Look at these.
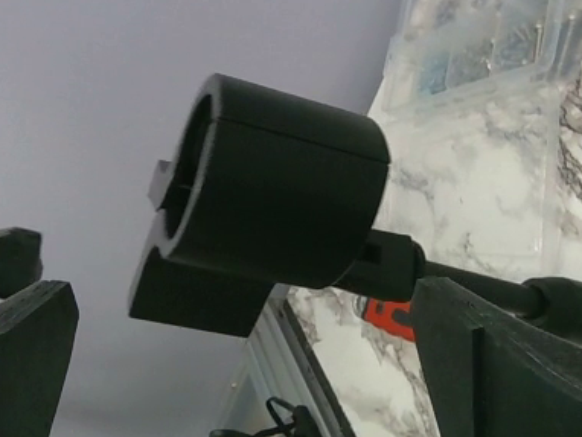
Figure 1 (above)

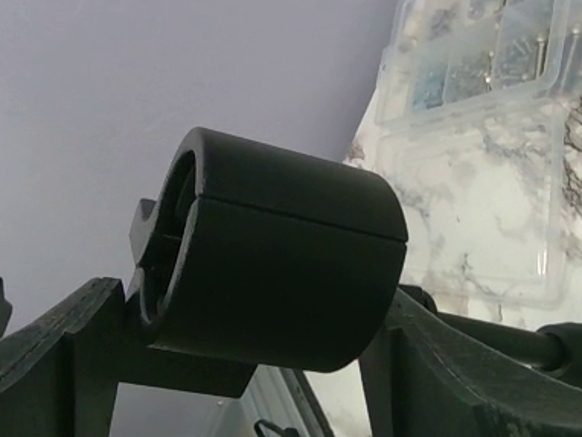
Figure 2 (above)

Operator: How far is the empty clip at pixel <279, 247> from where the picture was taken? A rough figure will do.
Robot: 106mm.
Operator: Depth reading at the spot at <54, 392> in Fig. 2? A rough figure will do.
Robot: 99mm.
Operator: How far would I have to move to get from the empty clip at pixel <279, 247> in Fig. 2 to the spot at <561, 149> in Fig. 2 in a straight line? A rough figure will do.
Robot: 359mm.
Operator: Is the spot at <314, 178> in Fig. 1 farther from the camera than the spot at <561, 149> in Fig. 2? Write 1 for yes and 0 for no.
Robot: 0
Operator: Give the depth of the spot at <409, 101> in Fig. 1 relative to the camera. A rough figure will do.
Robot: 562mm.
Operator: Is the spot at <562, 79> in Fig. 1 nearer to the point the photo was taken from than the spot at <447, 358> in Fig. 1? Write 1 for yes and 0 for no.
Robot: 0
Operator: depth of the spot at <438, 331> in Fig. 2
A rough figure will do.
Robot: 104mm.
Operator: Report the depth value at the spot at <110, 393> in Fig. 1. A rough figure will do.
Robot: 803mm.
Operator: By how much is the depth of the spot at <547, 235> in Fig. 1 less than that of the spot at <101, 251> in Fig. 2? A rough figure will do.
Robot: 267mm.
